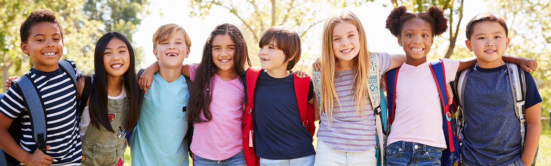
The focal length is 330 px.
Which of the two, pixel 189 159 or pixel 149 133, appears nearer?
pixel 149 133

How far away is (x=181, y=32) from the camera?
303 centimetres

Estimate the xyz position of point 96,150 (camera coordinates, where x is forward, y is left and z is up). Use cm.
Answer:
(268, 146, -55)

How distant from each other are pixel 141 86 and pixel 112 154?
619mm

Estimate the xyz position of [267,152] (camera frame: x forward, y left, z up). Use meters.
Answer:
(2.64, 0.07, -0.56)

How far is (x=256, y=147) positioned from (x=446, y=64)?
1.71 meters

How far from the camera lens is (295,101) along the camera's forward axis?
271cm

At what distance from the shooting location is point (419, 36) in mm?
2719

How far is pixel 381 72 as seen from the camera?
2713 mm

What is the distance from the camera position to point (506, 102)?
101 inches

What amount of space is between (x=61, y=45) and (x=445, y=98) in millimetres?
3030

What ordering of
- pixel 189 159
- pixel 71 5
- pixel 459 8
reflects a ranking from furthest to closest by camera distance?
pixel 71 5 → pixel 459 8 → pixel 189 159

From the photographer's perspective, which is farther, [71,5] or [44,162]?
[71,5]

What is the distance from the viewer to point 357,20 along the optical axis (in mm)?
2674

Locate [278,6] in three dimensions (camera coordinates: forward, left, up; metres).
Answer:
(11.29, -0.09, 2.62)

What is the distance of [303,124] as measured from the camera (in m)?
2.75

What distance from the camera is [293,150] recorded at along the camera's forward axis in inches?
103

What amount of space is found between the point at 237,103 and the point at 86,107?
1.21 meters

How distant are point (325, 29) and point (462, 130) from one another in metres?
1.47

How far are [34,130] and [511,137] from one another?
3559mm

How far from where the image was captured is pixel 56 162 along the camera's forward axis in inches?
95.3

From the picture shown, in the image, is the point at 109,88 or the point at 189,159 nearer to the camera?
the point at 109,88

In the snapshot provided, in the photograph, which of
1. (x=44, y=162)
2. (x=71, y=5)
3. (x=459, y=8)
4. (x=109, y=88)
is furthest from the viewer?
(x=71, y=5)
